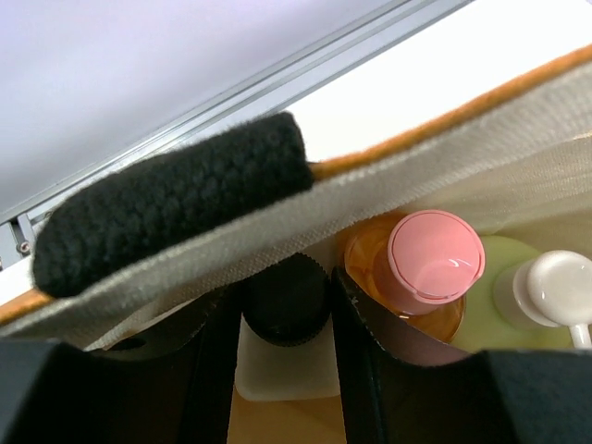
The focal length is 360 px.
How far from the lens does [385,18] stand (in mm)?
469

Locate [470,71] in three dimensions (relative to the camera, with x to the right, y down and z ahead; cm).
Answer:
(19.2, -16.9, 39.5)

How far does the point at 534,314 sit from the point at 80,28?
1.233 ft

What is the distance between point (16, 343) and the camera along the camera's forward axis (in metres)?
0.035

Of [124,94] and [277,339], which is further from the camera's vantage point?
[124,94]

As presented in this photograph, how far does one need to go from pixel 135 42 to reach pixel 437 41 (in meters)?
0.325

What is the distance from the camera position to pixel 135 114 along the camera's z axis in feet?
1.296

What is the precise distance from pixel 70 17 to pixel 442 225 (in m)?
0.335

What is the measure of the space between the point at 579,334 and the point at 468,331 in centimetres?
4.5

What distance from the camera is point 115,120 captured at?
1.270ft

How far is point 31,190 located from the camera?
386 millimetres

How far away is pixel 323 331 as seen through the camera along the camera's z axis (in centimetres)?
14.8

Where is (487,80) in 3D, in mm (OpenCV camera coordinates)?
(208, -156, 388)

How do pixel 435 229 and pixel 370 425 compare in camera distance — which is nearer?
pixel 370 425

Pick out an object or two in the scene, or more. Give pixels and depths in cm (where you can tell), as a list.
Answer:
- pink cap [435,258]: 11.0 cm
- white cap [553,287]: 13.9 cm
- clear-white squarish bottle [282,378]
- black strap handle [177,199]: 5.1 cm

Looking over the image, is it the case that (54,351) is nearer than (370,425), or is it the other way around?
(54,351)

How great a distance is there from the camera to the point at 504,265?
0.173 meters

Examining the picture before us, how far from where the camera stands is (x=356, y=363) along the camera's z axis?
91 millimetres
